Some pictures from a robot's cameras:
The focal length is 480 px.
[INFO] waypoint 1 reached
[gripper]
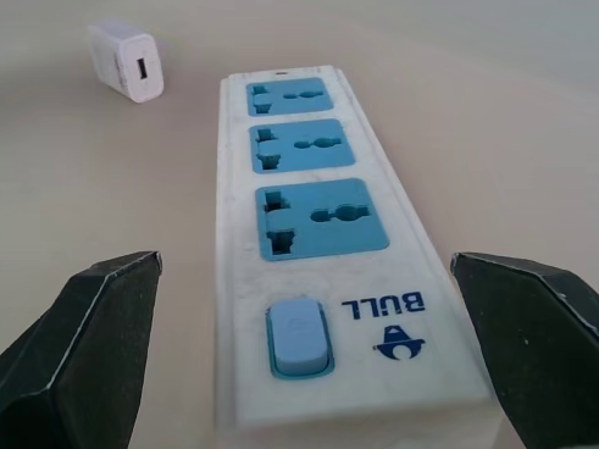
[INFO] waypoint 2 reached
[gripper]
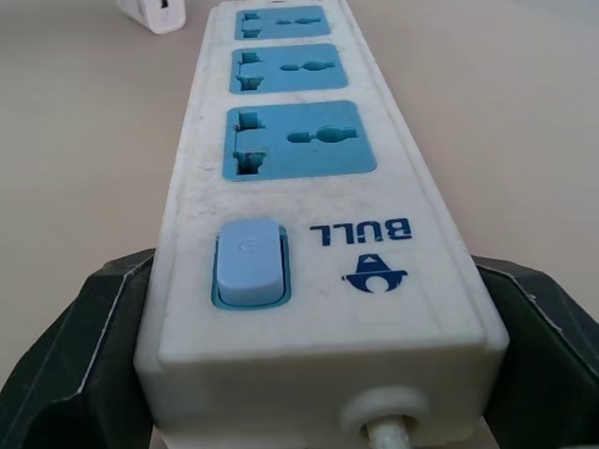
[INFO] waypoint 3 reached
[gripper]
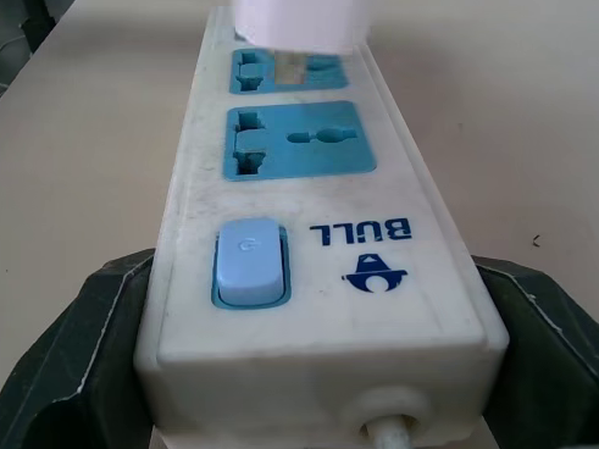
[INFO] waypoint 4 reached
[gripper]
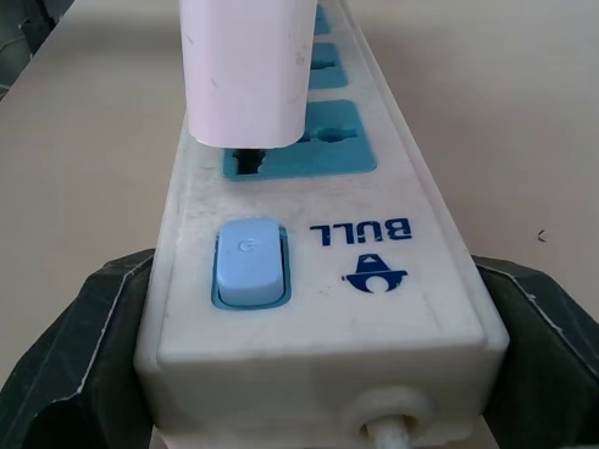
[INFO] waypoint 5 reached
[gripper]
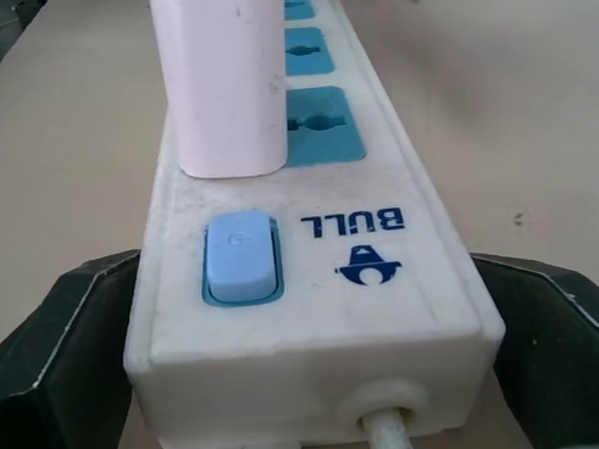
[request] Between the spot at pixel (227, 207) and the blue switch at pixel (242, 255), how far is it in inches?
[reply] 0.6
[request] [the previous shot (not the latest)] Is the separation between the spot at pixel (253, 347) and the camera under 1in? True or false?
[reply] False
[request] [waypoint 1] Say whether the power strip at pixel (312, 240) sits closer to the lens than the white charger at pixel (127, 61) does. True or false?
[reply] True
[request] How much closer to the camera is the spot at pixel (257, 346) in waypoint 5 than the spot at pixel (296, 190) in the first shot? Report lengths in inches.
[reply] 2.9
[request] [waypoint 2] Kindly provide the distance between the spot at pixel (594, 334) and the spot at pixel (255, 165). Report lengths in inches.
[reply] 2.8
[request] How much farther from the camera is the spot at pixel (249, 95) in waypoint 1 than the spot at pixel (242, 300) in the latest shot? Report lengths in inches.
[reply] 5.0
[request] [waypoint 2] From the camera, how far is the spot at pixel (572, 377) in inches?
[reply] 2.4
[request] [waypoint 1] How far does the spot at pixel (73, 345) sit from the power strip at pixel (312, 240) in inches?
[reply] 2.9
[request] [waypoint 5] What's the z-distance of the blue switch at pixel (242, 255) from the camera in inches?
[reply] 3.0
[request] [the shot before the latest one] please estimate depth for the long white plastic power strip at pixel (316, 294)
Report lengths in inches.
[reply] 2.9
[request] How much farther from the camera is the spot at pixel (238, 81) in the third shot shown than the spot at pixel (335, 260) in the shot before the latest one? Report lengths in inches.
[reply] 2.0
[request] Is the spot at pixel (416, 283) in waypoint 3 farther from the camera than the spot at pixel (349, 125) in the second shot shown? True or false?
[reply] False
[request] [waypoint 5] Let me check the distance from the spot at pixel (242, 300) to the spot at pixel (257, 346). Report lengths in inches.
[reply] 0.3
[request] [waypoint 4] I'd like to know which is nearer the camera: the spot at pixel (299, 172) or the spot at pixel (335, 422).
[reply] spot at pixel (335, 422)
